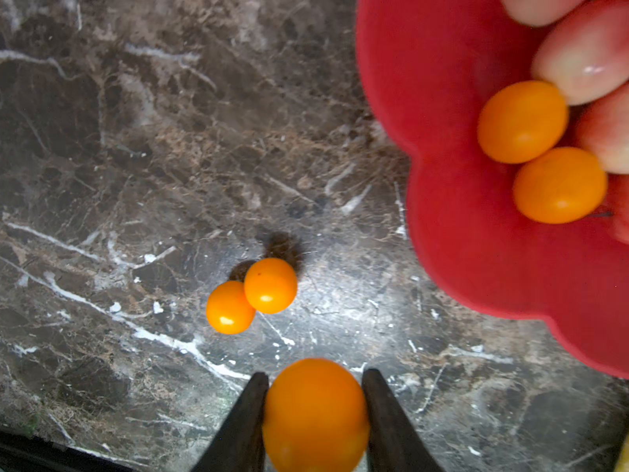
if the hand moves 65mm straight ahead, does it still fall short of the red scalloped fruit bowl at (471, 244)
no
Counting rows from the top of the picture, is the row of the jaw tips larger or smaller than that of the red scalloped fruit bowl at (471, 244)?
larger
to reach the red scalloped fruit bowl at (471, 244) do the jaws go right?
yes
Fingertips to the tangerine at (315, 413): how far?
2.2cm
